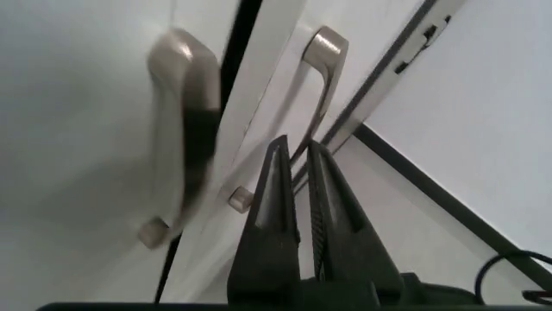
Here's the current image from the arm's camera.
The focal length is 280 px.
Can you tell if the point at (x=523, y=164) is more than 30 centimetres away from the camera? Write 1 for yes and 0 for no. 1
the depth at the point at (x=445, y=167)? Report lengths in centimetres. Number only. 93.4
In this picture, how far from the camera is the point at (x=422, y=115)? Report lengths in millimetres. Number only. 858
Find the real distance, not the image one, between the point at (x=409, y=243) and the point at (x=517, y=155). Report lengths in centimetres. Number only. 38.9
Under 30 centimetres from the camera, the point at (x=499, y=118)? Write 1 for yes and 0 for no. 0
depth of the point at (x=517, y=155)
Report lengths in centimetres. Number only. 77.8
